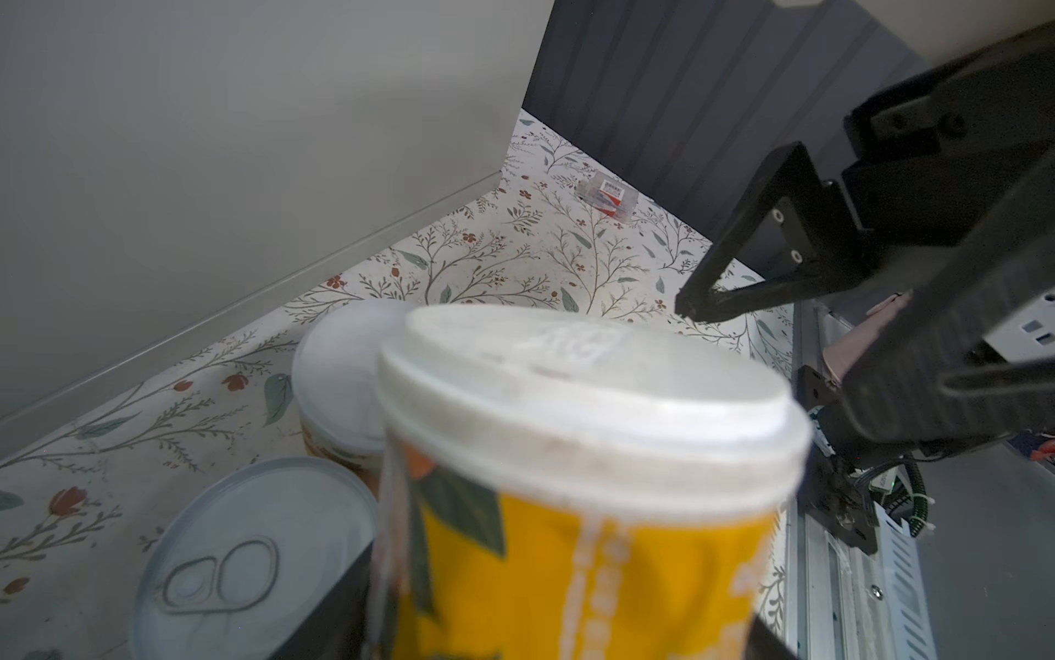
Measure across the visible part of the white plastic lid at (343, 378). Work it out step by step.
Actual size ≈ 6.4 cm
Edge pixels: (330, 441), (361, 301)
Size in the image = √((361 - 330)² + (441 - 301)²) = 143 px
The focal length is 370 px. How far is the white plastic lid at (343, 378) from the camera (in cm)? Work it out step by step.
Distance = focal length × actual size / size in the image = 370 × 6.4 / 143 = 16.6 cm
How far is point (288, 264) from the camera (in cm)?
24.7
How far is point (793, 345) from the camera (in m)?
0.485
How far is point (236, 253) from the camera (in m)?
0.208
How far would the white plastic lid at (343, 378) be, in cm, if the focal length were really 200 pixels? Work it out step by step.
Distance = focal length × actual size / size in the image = 200 × 6.4 / 143 = 9.0 cm
